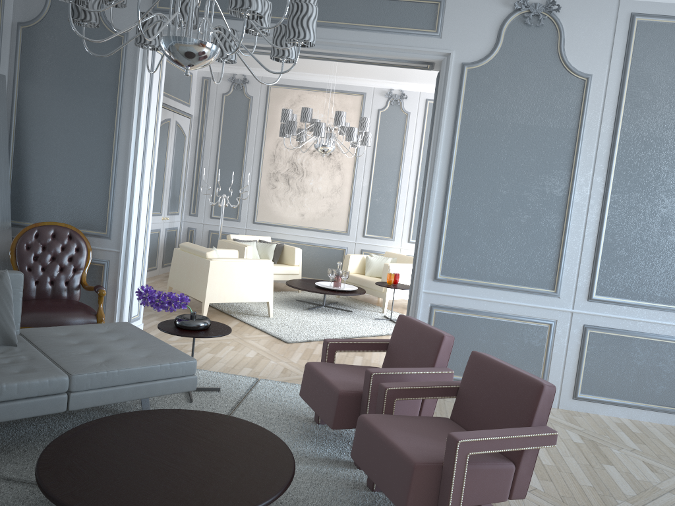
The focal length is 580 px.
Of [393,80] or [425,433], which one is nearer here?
[425,433]

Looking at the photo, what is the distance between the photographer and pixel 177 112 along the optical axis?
7.23m

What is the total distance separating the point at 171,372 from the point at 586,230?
270 cm

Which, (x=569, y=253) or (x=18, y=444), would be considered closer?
(x=18, y=444)

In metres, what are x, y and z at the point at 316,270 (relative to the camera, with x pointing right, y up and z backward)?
(-0.27, -0.36, -7.70)

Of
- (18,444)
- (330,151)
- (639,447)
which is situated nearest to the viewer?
(18,444)

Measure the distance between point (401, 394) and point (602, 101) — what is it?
8.05 feet

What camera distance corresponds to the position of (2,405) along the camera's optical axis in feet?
7.35

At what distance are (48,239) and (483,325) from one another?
2.96 meters

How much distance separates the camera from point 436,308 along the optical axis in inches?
154

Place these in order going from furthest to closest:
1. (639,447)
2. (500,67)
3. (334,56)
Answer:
(334,56) > (500,67) > (639,447)

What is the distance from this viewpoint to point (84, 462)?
1967 millimetres

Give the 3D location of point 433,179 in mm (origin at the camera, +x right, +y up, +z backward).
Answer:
(637, 420, -3883)

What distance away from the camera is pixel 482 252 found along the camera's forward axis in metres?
3.87

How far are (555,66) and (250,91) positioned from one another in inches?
186

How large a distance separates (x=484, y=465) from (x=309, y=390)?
3.47ft

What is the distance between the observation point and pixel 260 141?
7671 millimetres

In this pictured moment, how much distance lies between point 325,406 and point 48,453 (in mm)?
1181

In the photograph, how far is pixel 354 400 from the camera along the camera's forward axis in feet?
8.73

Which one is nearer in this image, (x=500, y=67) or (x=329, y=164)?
(x=500, y=67)

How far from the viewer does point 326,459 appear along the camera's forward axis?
107 inches

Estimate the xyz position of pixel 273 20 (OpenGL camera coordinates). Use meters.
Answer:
(-0.43, 1.49, -3.91)

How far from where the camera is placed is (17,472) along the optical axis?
2.29 meters
